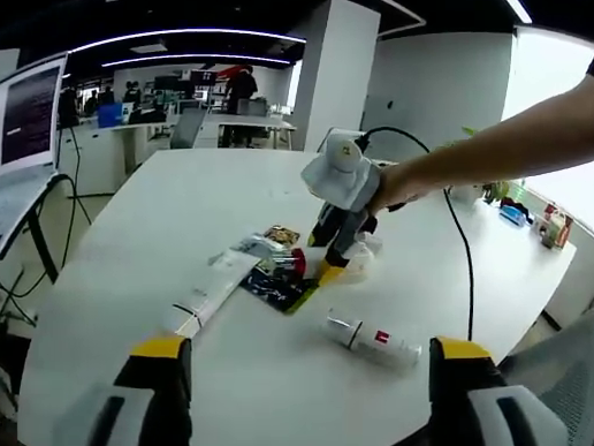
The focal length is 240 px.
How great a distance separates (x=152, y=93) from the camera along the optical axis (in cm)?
443.1

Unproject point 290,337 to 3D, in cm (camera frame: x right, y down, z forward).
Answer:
(-0.9, 13.3, 26.3)

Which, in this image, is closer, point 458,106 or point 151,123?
point 151,123

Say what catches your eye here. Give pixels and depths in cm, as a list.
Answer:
- small white bottle (373, 341): 23.5 cm
- table (112, 300): 25.2 cm

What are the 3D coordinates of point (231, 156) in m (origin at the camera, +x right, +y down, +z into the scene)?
(-0.271, -0.276, 0.956)

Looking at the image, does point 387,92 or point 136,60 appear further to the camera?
point 136,60

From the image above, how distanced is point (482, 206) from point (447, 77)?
2.35m

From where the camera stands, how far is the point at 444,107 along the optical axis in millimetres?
2325

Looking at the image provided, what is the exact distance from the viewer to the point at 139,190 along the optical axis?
569 millimetres

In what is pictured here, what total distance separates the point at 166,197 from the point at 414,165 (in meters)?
0.55

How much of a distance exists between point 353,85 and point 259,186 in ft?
8.93

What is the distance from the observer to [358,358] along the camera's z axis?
242 mm

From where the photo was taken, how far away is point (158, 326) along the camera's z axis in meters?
0.24

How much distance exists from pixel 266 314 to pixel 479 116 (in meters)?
2.91

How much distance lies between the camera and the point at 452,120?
2254 millimetres

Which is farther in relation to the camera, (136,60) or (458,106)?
(136,60)

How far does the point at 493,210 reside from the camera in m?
0.94

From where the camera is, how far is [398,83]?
9.667ft
